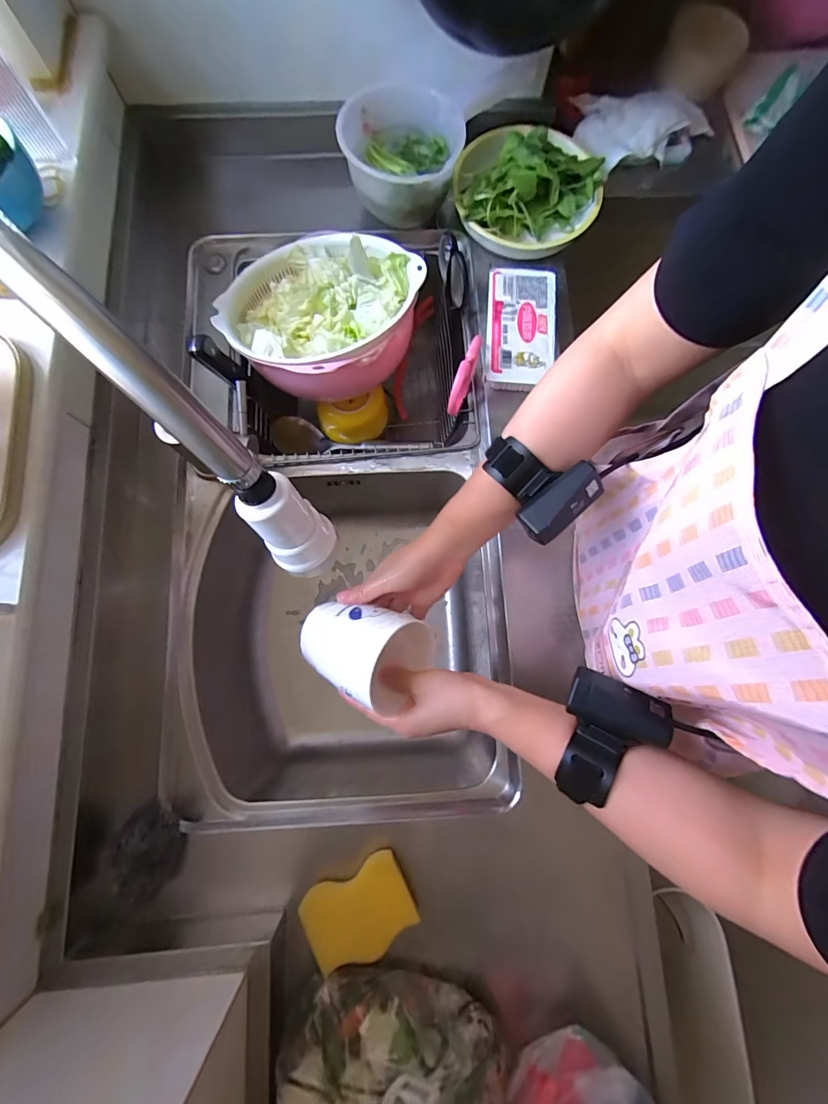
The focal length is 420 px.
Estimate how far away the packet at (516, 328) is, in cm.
54.5
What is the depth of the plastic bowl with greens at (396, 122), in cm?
55.9
